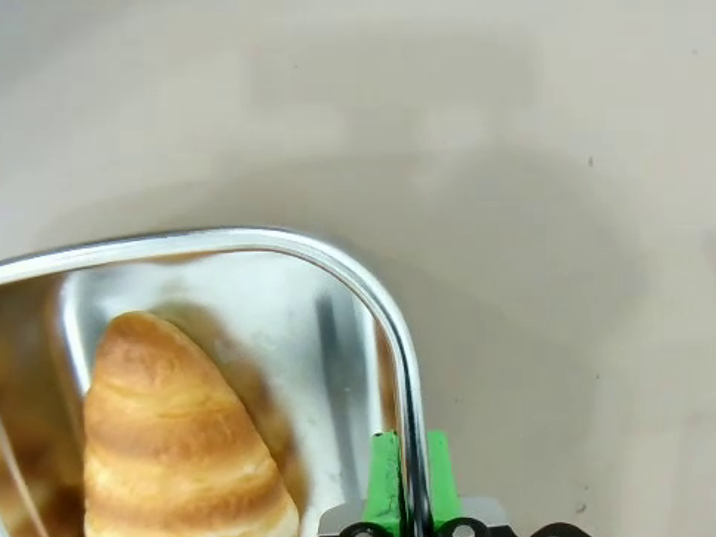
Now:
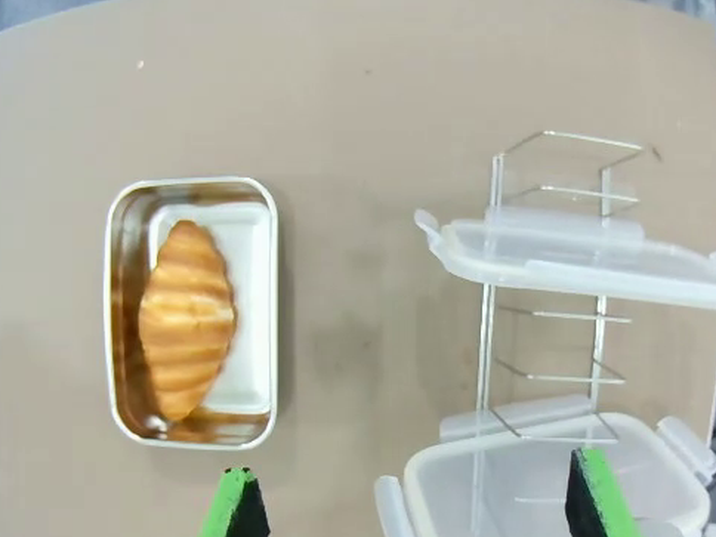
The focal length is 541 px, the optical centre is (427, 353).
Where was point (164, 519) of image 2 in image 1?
out of view
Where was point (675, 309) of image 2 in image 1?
out of view
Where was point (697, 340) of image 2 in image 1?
out of view
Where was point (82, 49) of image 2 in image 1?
out of view
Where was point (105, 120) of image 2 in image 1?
out of view
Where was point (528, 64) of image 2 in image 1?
out of view
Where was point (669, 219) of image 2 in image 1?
out of view
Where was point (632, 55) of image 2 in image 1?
out of view
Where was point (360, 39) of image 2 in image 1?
out of view
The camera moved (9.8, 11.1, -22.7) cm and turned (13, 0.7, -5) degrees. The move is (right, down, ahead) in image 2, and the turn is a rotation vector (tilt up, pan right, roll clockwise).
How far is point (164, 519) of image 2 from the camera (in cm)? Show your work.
Same point in image 1: out of view, so can't triangulate
Depth ≈ 41.8 cm
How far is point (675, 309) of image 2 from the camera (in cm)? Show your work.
Same point in image 1: out of view, so can't triangulate
Depth ≈ 41.5 cm
